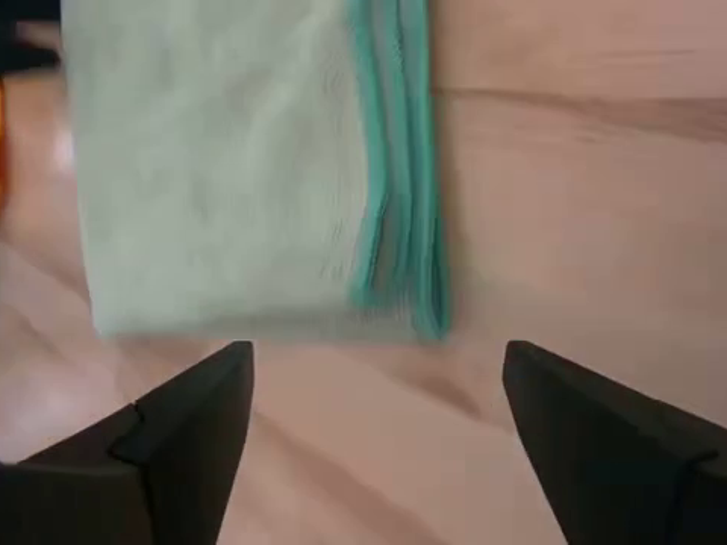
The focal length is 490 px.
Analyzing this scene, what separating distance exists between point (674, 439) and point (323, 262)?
0.130 m

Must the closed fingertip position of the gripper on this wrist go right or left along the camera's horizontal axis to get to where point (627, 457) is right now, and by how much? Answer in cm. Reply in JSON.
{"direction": "right", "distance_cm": 3.2}

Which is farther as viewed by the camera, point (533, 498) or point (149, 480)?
point (533, 498)

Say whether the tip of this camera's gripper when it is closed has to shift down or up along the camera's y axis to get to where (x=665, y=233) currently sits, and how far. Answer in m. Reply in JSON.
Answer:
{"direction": "up", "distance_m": 0.028}

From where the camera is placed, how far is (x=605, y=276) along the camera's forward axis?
12.8 cm

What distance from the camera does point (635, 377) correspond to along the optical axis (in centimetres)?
12.5

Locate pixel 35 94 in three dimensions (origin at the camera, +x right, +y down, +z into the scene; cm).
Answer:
(-23.3, -12.7, 33.8)

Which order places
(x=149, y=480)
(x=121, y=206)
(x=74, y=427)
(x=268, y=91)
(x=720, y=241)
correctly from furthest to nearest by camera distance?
(x=74, y=427) → (x=121, y=206) → (x=268, y=91) → (x=720, y=241) → (x=149, y=480)

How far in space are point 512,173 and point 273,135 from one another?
9.7 centimetres

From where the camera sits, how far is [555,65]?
133 millimetres

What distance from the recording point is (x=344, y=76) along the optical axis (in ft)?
0.563

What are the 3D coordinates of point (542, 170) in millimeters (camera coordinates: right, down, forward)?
(49, -28, 137)

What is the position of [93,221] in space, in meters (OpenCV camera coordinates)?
(-0.160, -0.030, 0.284)

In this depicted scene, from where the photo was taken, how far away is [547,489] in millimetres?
93

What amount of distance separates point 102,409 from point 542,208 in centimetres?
28.8

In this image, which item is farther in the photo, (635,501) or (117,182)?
(117,182)

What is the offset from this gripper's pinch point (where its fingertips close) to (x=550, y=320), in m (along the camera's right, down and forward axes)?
(0.046, -0.006, 0.027)

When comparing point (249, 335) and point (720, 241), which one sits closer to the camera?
point (720, 241)

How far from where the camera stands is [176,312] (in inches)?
9.51

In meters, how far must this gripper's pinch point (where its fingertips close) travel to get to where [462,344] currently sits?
0.050

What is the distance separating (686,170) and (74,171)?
12.70 inches

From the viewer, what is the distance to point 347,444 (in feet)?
0.599

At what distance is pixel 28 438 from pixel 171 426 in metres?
0.406

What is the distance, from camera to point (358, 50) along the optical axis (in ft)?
0.548

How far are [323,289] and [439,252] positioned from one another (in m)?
0.049

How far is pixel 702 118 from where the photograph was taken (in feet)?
0.376

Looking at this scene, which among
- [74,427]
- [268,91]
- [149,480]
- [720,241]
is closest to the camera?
[149,480]
